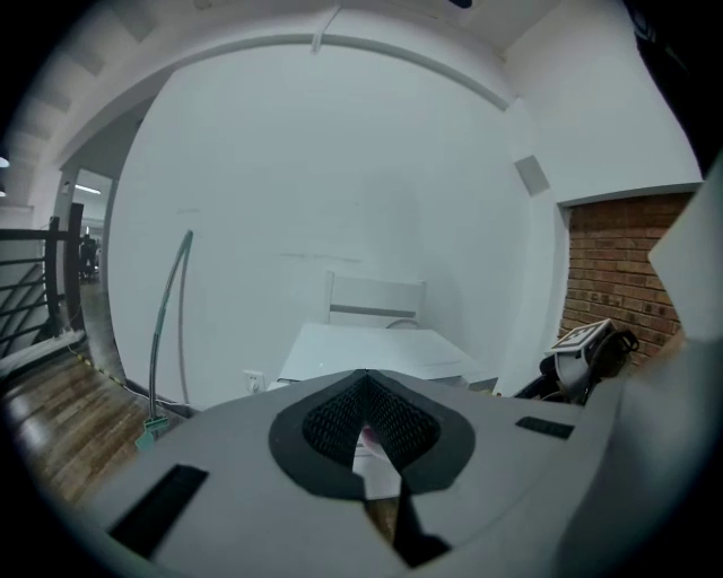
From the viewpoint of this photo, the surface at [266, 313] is 53.8 centimeters away.
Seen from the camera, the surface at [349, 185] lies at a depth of 54.2 centimeters.
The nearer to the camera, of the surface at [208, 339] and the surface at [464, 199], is the surface at [208, 339].
